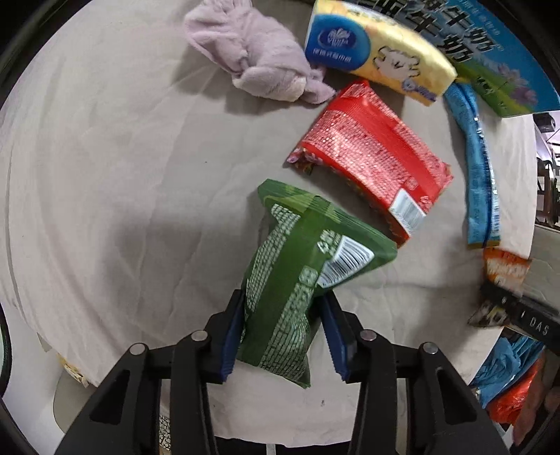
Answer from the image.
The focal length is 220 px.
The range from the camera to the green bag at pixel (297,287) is 80 millimetres.
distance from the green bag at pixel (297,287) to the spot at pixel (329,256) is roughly 17 millimetres
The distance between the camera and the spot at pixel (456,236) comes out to 131 millimetres.
